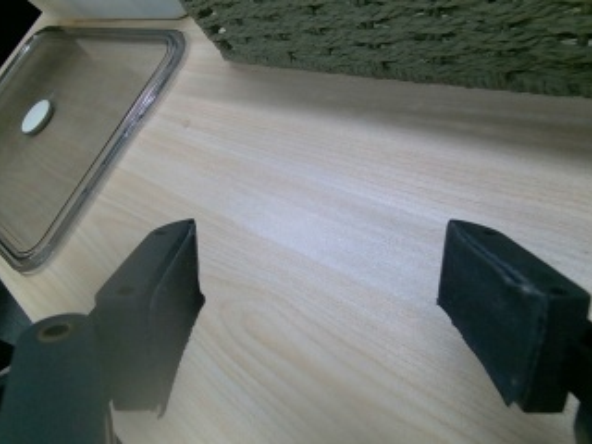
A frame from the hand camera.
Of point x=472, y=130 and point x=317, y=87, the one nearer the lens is point x=472, y=130.
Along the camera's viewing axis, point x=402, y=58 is 17 cm out.
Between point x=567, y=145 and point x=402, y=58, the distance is 7 cm.
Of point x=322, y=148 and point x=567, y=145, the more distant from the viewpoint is point x=322, y=148.
